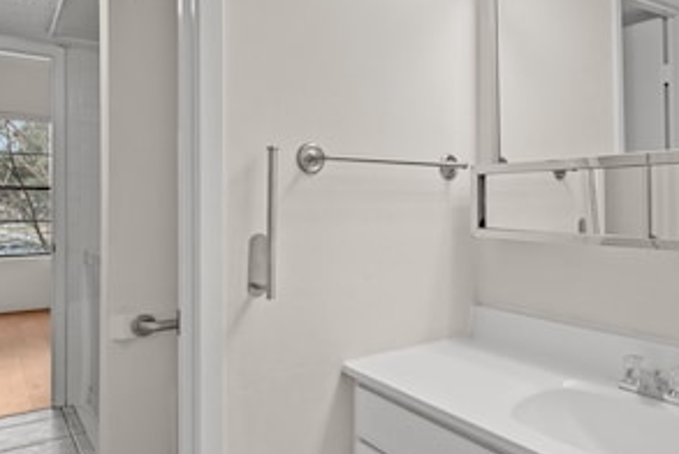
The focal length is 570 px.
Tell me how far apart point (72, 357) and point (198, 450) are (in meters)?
2.46

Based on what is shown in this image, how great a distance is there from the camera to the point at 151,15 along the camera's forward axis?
2.33m

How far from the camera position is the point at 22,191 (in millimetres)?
6560

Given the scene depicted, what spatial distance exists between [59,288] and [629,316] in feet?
10.3

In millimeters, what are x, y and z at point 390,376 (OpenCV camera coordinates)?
(141, 362, 1410)

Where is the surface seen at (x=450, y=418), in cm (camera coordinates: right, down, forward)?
(24, 39, 116)

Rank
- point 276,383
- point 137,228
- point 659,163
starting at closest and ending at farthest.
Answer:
point 659,163 → point 276,383 → point 137,228

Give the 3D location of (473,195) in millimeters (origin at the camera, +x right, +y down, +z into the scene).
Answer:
(422, -96, 1682)

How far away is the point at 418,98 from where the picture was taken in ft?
5.31

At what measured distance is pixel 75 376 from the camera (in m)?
3.54

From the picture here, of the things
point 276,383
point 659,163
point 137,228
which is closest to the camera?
point 659,163

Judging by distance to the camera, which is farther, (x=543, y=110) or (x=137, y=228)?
(x=137, y=228)

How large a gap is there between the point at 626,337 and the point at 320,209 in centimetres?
83

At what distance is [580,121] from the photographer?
1.41m

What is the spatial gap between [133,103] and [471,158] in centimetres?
132

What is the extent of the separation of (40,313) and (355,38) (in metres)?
6.07

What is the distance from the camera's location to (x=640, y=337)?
4.25ft

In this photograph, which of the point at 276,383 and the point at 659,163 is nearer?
the point at 659,163

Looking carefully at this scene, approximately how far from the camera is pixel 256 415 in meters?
1.42

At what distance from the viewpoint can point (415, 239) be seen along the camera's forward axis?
5.39 feet

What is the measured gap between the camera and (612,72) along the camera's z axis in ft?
4.29

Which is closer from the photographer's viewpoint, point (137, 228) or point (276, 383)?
point (276, 383)

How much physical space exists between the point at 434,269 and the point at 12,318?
5.89 meters
